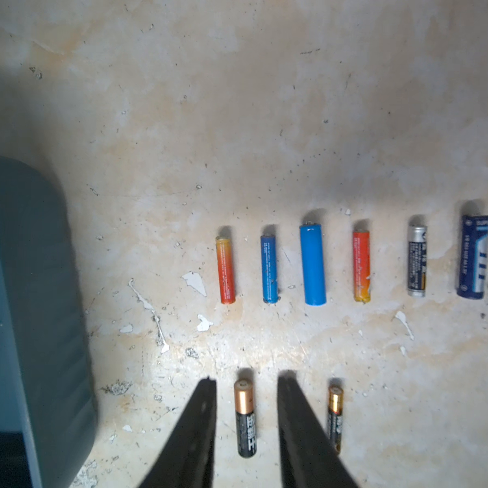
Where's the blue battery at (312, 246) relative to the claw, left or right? right
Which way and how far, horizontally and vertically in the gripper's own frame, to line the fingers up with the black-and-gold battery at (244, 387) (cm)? 0.6 centimetres right / 8.2 centimetres down
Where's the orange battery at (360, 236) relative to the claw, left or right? right
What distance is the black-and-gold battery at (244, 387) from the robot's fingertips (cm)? roughly 10.4 centimetres
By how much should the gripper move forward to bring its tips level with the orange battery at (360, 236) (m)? roughly 0.093 metres
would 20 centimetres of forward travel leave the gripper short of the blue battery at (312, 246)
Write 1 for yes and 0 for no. 0
